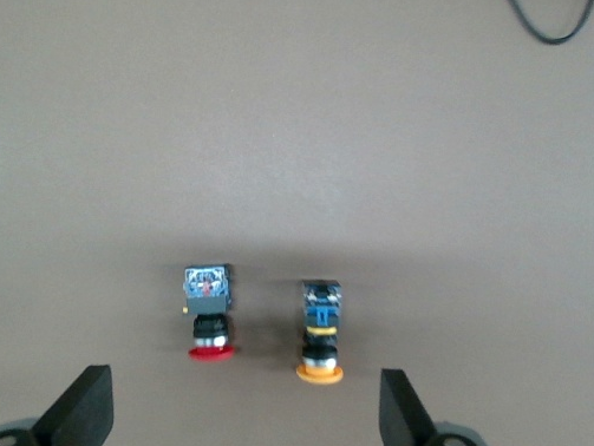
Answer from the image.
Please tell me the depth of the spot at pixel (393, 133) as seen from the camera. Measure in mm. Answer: 396 millimeters
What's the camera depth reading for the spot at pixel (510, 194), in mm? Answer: 399 millimeters
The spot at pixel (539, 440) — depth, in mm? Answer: 407 millimeters
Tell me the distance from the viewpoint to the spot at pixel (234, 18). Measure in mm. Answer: 390 millimeters
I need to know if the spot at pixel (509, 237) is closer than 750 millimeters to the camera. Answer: yes
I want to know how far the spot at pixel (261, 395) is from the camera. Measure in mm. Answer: 402 millimeters
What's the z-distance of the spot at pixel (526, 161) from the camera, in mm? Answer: 398 millimeters
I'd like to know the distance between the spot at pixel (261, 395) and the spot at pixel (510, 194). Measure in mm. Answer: 279 millimeters
